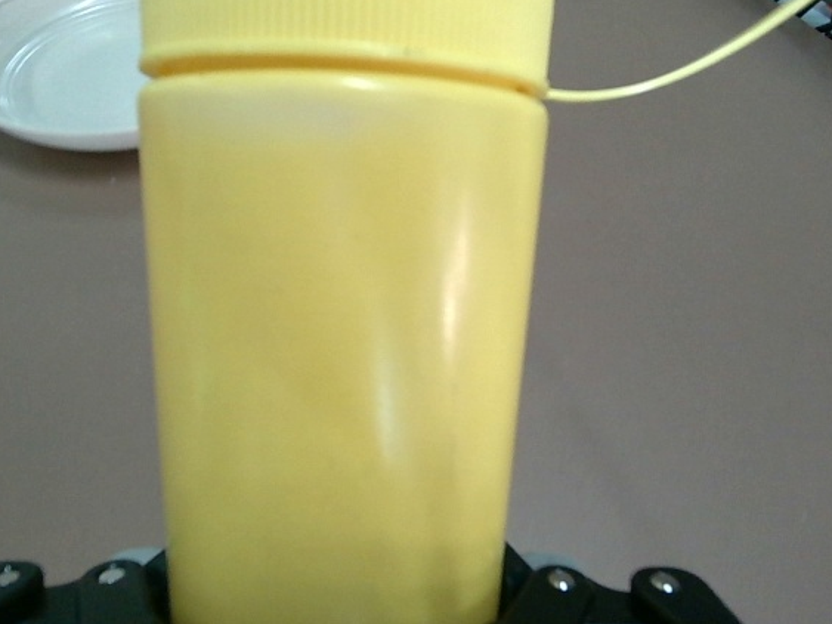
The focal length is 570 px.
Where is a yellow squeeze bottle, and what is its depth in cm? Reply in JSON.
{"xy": [345, 116], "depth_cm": 7.1}
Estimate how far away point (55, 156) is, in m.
0.31
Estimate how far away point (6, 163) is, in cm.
31.1
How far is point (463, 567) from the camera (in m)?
0.09
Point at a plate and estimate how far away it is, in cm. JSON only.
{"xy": [42, 64], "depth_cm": 35.4}
